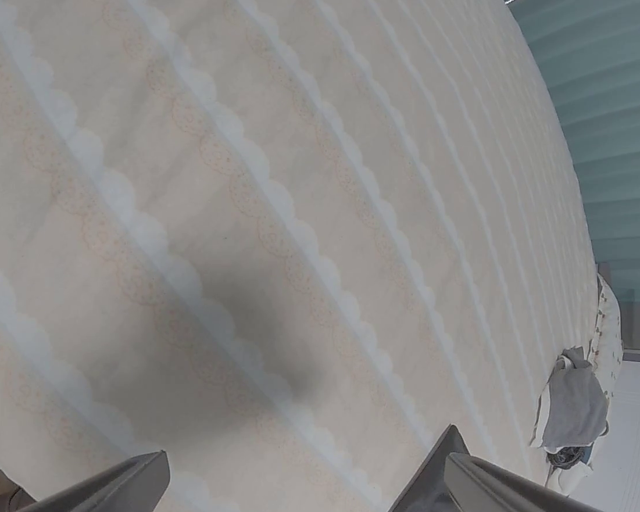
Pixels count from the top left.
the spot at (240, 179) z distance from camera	174 mm
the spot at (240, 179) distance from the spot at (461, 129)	295 mm
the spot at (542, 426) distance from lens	449 mm
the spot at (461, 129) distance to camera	344 mm
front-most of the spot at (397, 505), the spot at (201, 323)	The spot at (201, 323)
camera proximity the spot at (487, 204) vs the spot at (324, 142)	The spot at (324, 142)
